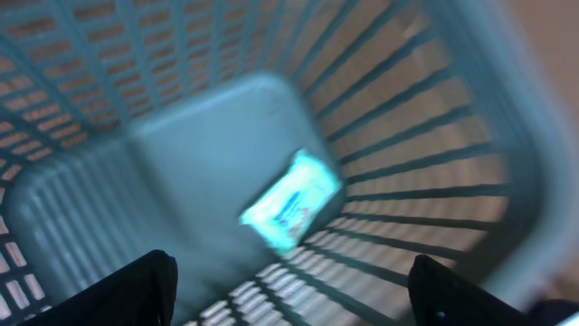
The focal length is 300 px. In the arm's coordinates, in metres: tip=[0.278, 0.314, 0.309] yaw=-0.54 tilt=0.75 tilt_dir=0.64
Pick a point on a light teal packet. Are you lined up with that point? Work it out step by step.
Light teal packet: pixel (291, 201)
Spot straight below the gripper: (211, 239)
Gap right in the picture ≈ 0.094 m
Gap up in the picture ≈ 0.048 m
Picture right, in the arm's axes = (cos(yaw), sin(yaw)) = (cos(-0.54), sin(-0.54)) = (0.858, -0.514)
Picture up, in the arm's axes = (-sin(yaw), cos(yaw)) = (0.514, 0.858)
Move = gap right * picture right + gap up * picture up = 0.094 * (0.858, -0.514) + 0.048 * (0.514, 0.858) = (0.105, -0.007) m
Target = tip + move = (0.278, 0.314) + (0.105, -0.007) = (0.383, 0.307) m
Distance to move = sqrt(0.105^2 + (-0.007)^2) = 0.105 m
Lined up (within 0.02 m)? 0.105 >= 0.02, so no
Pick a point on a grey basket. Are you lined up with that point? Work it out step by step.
Grey basket: pixel (425, 136)
Spot straight below the gripper: (211, 239)
Gap right in the picture ≈ 0.173 m
Gap up in the picture ≈ 0.099 m
Picture right, in the arm's axes = (cos(yaw), sin(yaw)) = (cos(-0.54), sin(-0.54)) = (0.858, -0.514)
Picture up, in the arm's axes = (-sin(yaw), cos(yaw)) = (0.514, 0.858)
Move = gap right * picture right + gap up * picture up = 0.173 * (0.858, -0.514) + 0.099 * (0.514, 0.858) = (0.199, -0.004) m
Target = tip + move = (0.278, 0.314) + (0.199, -0.004) = (0.477, 0.310) m
Distance to move = sqrt(0.199^2 + (-0.004)^2) = 0.199 m
Lined up (within 0.02 m)? 0.199 >= 0.02, so no
